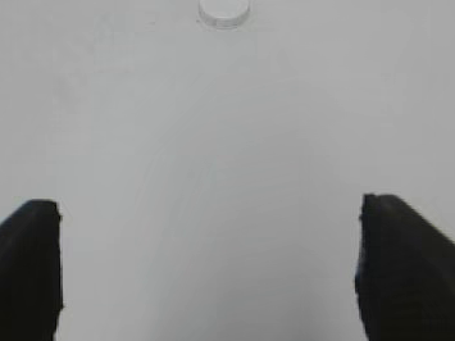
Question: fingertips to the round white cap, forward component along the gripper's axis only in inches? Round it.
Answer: 14 in

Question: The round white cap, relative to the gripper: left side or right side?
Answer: Right

